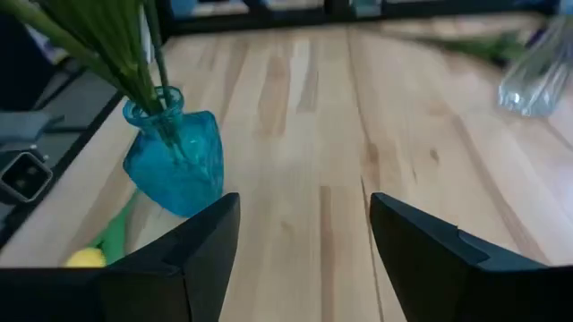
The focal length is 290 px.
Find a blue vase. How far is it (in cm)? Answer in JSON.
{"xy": [174, 157], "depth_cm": 24.0}
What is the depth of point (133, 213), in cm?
30.9
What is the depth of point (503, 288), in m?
0.05
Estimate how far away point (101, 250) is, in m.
0.26
